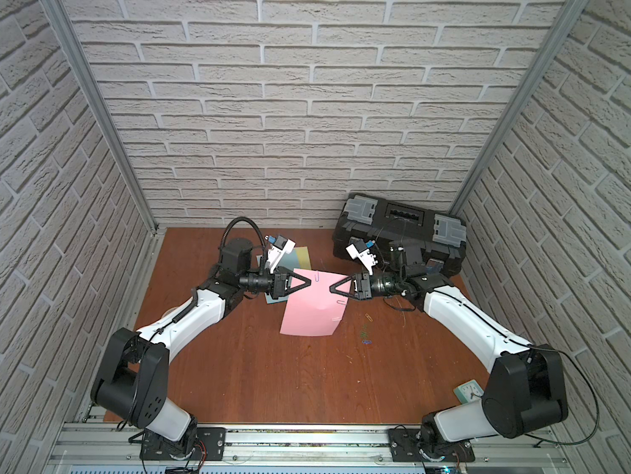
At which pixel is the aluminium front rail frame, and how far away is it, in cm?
(358, 446), 76.8 cm
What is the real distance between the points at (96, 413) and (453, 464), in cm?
92.5
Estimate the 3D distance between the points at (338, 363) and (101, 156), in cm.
93.7
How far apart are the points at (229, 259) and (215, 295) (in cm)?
8.4
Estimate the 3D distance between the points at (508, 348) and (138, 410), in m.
0.55
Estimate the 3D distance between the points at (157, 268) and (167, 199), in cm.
27.2
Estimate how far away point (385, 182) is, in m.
1.11
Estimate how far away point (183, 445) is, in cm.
65.9
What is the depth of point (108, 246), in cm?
96.0
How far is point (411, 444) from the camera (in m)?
0.75
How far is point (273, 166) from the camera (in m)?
1.06
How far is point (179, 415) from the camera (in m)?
0.62
